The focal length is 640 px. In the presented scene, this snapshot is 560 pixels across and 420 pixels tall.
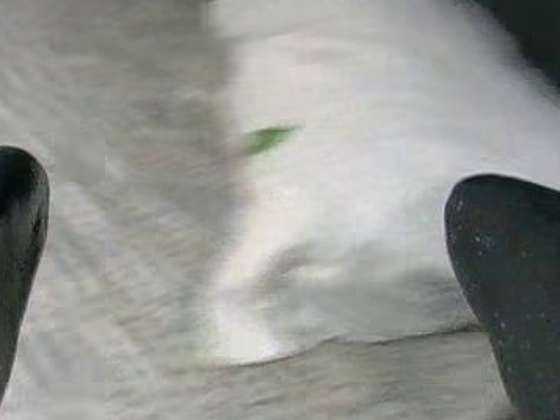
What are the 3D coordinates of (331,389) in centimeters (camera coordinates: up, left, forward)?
(-14.0, -3.9, 52.0)

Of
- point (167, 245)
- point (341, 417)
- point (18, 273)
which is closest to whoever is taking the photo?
point (18, 273)

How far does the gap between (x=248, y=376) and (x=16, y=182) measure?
1.495 feet

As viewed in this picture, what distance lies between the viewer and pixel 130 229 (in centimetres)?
64.5

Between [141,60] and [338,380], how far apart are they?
1.952 ft

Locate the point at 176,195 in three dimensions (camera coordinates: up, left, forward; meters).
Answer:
(0.016, 0.114, 0.694)

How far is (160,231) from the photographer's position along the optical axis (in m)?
0.65

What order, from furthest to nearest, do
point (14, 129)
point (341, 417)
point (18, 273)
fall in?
point (14, 129)
point (341, 417)
point (18, 273)

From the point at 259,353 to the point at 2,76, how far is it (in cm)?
60.1

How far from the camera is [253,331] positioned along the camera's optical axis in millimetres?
530

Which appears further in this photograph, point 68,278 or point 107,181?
point 107,181

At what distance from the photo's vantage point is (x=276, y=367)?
0.53 metres

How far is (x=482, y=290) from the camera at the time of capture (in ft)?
0.33

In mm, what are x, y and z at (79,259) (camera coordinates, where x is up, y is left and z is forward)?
(-48, 195, 609)

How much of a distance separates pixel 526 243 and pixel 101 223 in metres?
0.60

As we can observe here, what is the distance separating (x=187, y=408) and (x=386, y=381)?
0.16m

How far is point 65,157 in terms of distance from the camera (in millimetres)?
735

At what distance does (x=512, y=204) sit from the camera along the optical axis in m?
0.09

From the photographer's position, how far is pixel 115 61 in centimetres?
92.1

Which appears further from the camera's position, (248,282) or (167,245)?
(167,245)

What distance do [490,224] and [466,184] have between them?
1.3cm

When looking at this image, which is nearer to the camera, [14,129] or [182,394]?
[182,394]

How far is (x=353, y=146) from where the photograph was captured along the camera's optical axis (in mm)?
537
